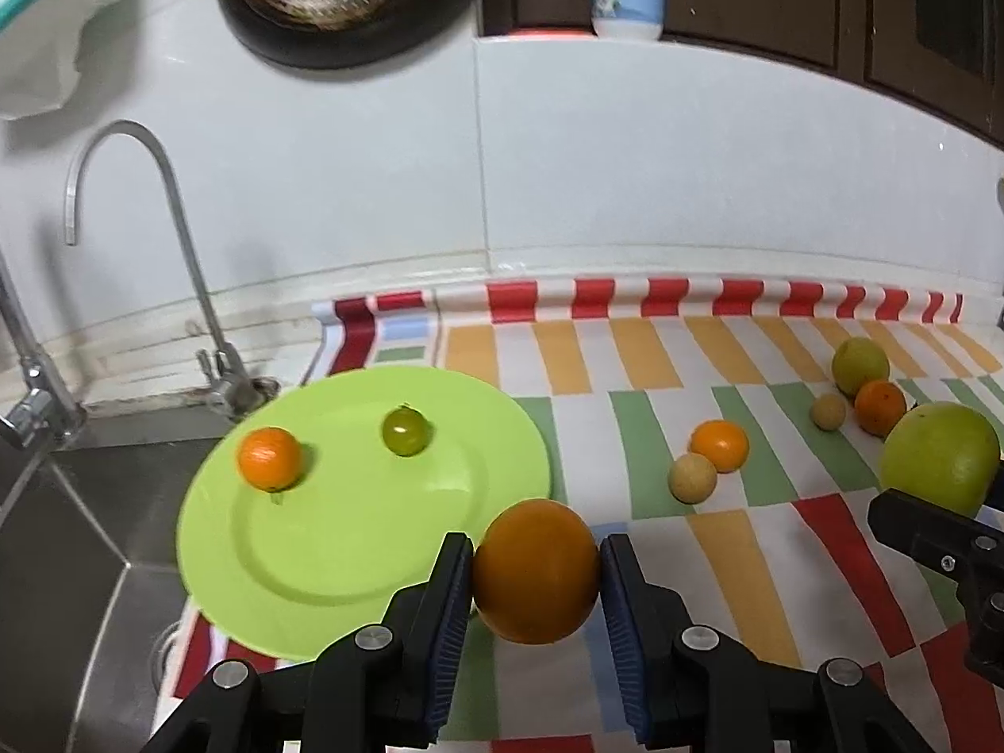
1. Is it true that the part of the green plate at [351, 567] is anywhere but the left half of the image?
No
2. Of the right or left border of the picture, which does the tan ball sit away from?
Left
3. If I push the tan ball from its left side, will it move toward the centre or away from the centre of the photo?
Away from the centre
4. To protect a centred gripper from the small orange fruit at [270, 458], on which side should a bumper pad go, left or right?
Left
